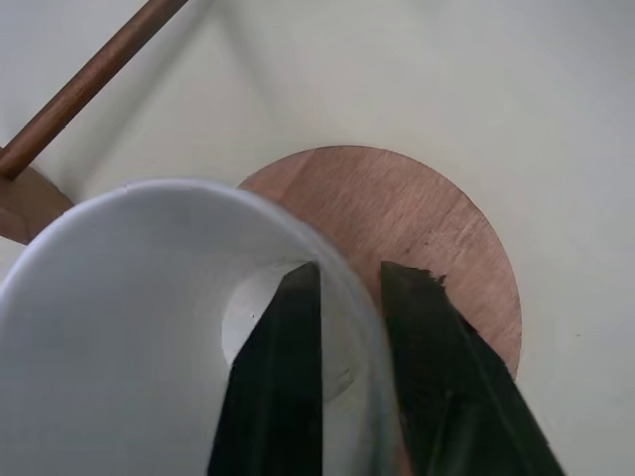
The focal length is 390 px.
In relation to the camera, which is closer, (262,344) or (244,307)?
(262,344)

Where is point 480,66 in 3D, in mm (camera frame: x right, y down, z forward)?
(67, -72, 160)

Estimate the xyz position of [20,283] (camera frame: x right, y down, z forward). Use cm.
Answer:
(-6.0, 0.9, 7.8)

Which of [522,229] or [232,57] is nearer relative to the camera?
[522,229]

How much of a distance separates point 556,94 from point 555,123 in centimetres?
1.2

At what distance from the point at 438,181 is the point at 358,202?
0.032 meters

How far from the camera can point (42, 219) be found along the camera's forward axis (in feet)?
0.574

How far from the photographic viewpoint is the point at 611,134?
142 millimetres

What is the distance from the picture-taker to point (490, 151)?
15.4 centimetres

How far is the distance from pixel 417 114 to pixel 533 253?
73 millimetres

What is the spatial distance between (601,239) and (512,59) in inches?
3.10

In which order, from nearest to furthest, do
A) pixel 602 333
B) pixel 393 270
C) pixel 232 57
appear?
1. pixel 393 270
2. pixel 602 333
3. pixel 232 57

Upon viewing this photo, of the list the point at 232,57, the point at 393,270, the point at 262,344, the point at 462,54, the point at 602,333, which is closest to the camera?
the point at 262,344

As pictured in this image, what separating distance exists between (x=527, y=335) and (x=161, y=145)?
19.0 centimetres

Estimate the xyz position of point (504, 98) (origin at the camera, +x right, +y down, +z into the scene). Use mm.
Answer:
(75, -57, 155)

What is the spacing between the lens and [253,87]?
191 millimetres

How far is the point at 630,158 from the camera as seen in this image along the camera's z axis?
139 millimetres

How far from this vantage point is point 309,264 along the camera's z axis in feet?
0.296

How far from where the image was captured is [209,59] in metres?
0.201

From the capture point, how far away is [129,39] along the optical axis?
0.179 m

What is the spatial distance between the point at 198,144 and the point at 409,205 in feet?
0.363

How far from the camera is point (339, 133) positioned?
0.574 ft

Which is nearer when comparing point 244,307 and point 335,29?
point 244,307
